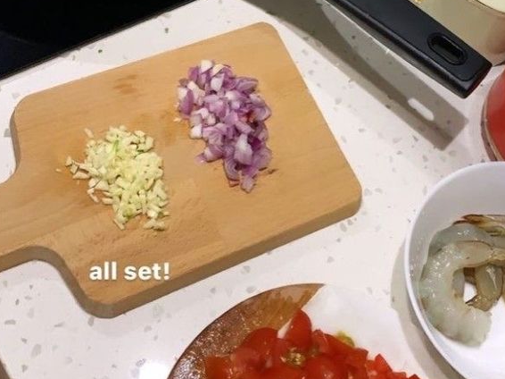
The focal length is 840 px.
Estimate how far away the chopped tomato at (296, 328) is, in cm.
58.9
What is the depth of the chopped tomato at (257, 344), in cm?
58.0
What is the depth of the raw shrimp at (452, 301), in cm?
62.2
